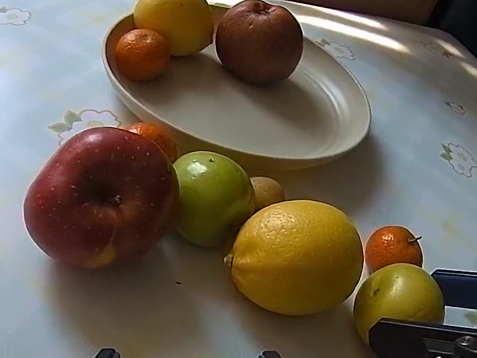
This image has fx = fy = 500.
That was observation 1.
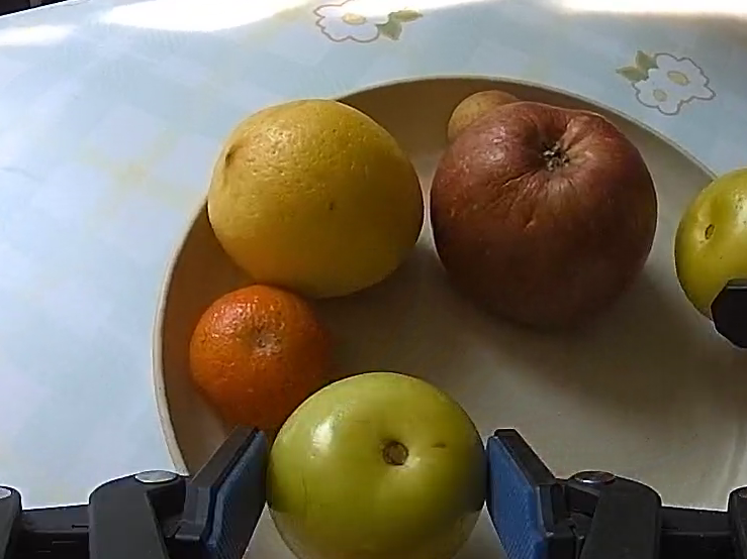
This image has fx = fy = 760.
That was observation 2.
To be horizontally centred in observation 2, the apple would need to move left.
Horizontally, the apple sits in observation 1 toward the left.
